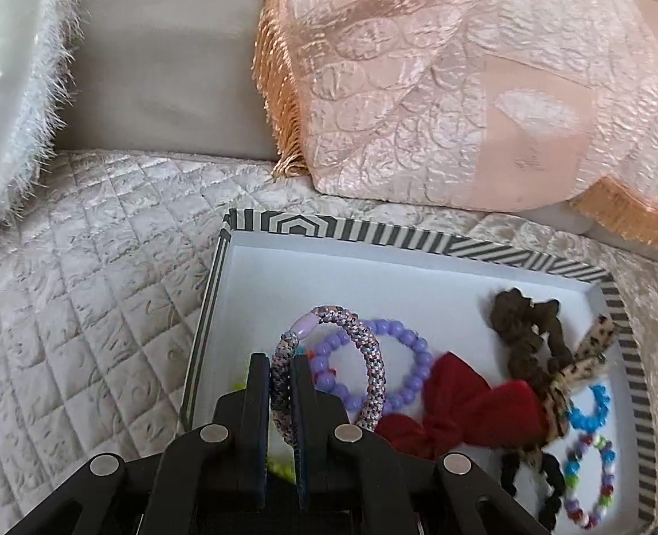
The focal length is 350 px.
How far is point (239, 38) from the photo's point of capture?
237mm

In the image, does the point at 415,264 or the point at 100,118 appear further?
the point at 100,118

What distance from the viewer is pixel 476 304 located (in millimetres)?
240

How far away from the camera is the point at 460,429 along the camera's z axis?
167 millimetres

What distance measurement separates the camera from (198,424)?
0.149 metres

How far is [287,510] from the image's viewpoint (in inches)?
4.93

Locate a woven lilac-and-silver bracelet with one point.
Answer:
[360, 340]

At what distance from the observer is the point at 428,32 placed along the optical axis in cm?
19.3

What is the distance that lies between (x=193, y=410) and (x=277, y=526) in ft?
0.220

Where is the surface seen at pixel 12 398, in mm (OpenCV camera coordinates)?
(-194, 81, 143)

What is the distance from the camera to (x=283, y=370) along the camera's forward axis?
0.124 meters

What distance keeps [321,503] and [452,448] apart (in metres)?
0.126

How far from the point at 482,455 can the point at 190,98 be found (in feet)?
1.182

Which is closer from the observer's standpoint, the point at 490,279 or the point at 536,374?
the point at 536,374

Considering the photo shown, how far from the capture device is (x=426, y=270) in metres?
0.248

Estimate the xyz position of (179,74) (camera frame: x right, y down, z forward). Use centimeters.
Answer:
(-12.7, -17.5, 26.2)

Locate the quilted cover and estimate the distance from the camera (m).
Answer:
(52, 338), 0.174 m

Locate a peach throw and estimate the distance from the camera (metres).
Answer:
[482, 51], 0.214 metres

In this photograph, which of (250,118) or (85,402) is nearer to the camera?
(85,402)

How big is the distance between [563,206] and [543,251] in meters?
0.103
